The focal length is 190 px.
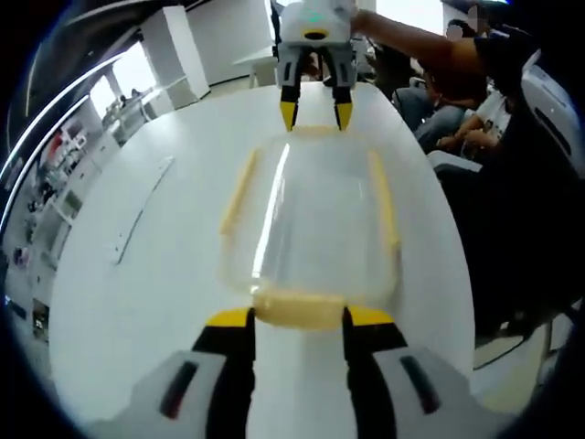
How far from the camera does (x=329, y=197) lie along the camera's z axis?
0.267m

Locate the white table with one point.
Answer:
[137, 301]

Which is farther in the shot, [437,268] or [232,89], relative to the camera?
[232,89]

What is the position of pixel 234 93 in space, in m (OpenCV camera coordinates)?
(-0.253, -0.517, 0.642)

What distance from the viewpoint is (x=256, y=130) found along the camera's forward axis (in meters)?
0.405

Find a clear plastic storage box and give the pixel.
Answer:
[316, 215]

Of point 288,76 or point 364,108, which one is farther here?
point 364,108

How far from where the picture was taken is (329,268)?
210 millimetres

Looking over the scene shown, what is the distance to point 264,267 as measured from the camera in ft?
0.721

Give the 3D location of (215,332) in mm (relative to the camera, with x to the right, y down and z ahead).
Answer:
(-40, 56, 78)

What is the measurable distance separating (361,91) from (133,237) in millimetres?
740

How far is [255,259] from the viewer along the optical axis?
0.744ft

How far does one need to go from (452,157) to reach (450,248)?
390mm

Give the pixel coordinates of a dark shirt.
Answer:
(512, 137)

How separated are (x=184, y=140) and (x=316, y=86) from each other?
47.8 cm

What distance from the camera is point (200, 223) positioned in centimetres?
27.0

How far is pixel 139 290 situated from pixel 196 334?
0.447 ft

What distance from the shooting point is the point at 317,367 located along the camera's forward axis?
14.9 cm

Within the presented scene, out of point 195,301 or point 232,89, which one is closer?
point 195,301

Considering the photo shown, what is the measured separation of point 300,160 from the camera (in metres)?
0.319
